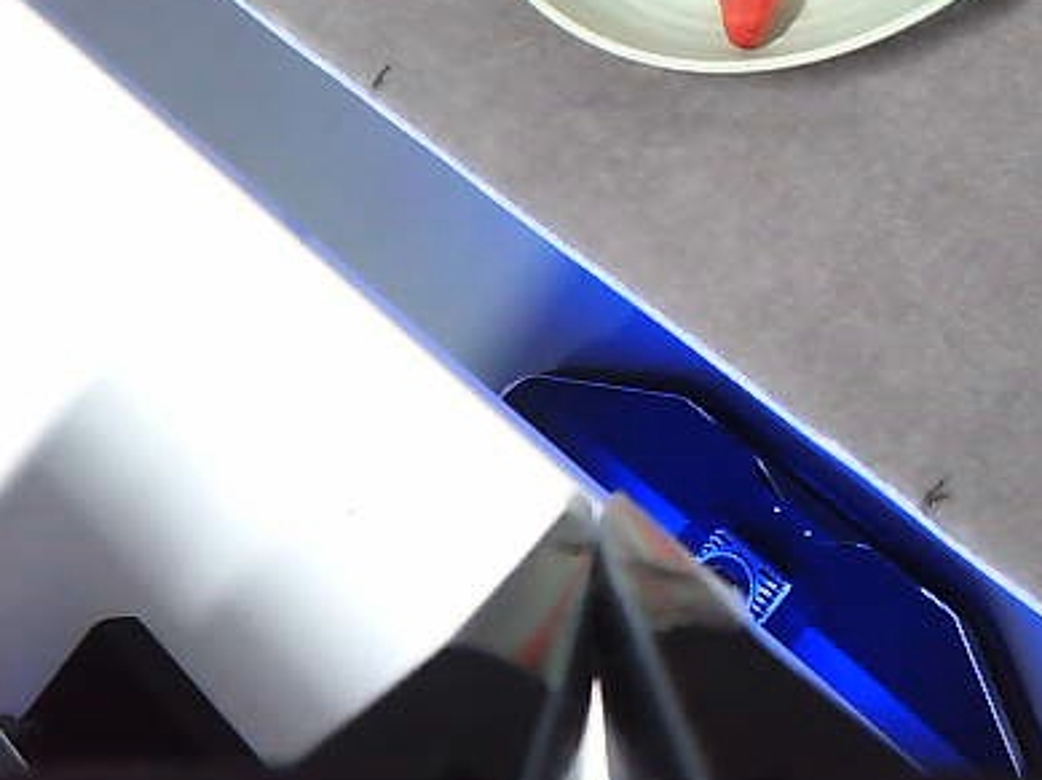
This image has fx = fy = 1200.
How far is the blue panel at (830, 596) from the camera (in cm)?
95.2
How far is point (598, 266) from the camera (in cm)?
36.3
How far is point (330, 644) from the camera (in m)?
0.370
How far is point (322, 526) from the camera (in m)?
0.377
